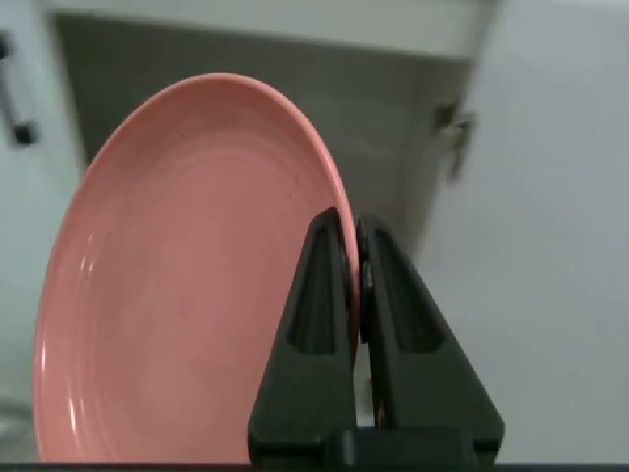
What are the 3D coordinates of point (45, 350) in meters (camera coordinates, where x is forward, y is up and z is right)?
(0.184, -0.050, -0.117)

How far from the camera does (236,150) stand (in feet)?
0.51

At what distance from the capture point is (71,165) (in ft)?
1.34

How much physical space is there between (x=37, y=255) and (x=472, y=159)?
47.2 cm

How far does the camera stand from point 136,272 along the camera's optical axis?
0.18m

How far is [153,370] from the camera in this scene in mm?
169

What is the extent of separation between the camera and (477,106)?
291mm

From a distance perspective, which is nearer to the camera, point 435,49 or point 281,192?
point 281,192

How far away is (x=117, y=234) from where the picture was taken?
0.620 ft

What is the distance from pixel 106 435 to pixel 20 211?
372 mm

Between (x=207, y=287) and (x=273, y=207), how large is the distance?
43 mm

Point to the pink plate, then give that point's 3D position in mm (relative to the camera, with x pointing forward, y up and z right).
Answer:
(191, 290), at (165, -21, -48)

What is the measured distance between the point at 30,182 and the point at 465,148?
1.332ft

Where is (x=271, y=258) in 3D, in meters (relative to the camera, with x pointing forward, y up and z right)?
(0.143, -0.008, -0.014)

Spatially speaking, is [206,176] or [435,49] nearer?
[206,176]

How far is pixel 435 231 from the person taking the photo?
14.31 inches

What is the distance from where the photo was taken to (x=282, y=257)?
14.1cm

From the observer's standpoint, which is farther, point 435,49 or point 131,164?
point 435,49
